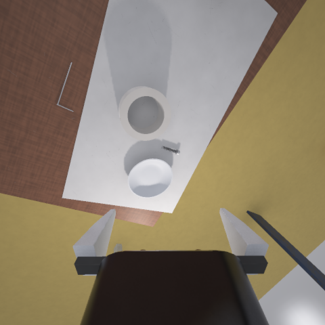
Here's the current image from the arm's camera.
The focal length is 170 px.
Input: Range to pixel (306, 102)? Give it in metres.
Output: 1.652 metres.
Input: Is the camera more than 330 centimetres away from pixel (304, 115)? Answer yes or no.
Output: No.
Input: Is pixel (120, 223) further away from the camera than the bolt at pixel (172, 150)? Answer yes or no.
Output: Yes.
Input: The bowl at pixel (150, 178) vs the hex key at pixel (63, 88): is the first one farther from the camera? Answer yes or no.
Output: Yes.
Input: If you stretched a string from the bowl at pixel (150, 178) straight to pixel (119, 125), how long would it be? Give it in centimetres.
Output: 16.8 centimetres.
